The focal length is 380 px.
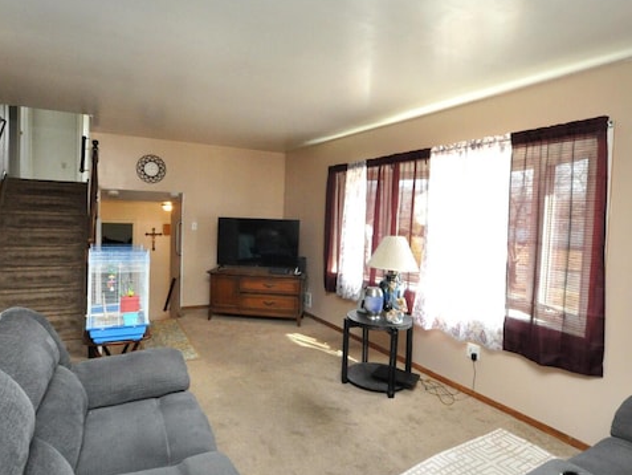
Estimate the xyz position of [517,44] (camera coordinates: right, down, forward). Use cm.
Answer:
(116, -112, 227)

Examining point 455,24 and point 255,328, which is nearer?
point 455,24

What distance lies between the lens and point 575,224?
2.63 m

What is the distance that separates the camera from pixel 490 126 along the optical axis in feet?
10.4

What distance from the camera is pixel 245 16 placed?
1.97 meters

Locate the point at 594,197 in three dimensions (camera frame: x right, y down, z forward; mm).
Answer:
(1764, -261, 2556)

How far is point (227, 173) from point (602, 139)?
178 inches

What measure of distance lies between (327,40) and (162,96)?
5.86ft

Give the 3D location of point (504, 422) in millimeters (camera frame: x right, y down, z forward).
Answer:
(1360, 1345, 2912)

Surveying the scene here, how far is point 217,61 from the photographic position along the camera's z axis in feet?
8.35

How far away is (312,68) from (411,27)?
79cm

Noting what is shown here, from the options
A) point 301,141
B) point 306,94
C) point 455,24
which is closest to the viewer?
point 455,24

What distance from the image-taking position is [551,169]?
2.74 meters

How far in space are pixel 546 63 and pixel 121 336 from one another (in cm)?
330

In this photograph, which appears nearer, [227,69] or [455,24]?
[455,24]

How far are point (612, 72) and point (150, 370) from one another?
10.8ft

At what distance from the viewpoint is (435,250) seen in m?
3.50

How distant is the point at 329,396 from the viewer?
315cm

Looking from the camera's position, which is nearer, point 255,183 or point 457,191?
point 457,191

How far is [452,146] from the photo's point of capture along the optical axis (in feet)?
11.1

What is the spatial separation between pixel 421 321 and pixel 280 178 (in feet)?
11.3

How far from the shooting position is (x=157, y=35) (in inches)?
85.3

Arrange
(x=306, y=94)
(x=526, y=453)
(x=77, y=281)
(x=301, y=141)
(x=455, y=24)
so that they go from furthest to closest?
(x=301, y=141), (x=77, y=281), (x=306, y=94), (x=526, y=453), (x=455, y=24)
